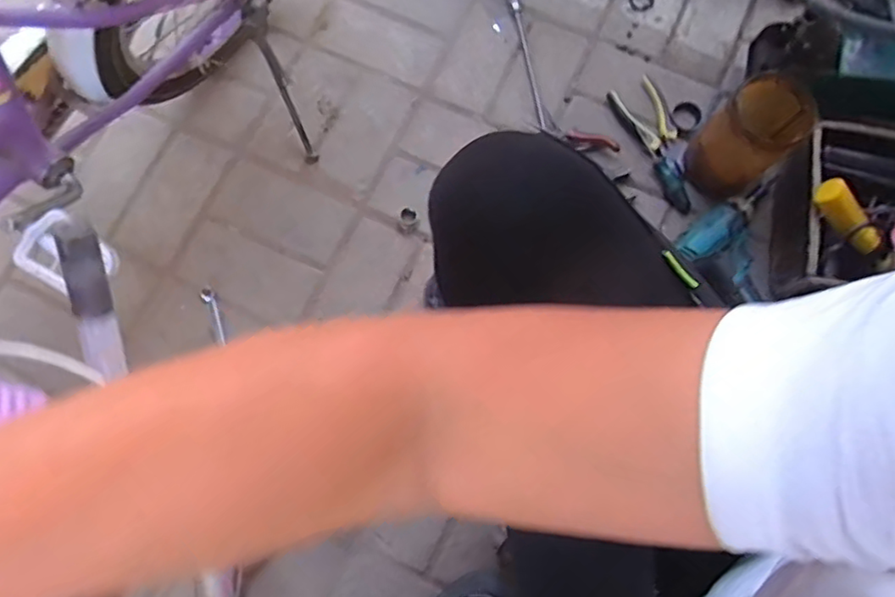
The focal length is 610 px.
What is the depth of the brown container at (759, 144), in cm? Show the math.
Edges: (692, 185), (803, 83)
Real span ≈ 20.3 cm
Span in the image = sqrt((803 - 692)^2 + (185 - 83)^2) = 151 px
Distance from the camera = focal length * real span / span in the image = 610 * 20.3 / 151 = 82.0 cm
